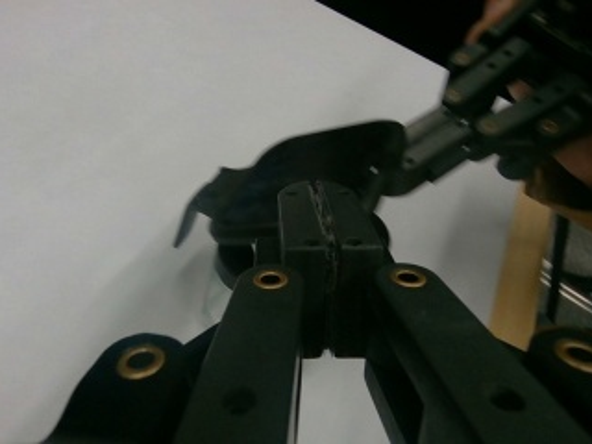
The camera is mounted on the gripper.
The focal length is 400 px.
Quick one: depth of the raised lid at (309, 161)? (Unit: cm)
17.2 centimeters
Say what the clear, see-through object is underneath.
The clear object is under a black lid-like piece.
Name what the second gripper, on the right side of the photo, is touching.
A black, raised lid-like piece
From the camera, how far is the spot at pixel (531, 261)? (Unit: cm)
35.1 centimeters
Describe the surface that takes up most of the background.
It is a plain white tabletop.
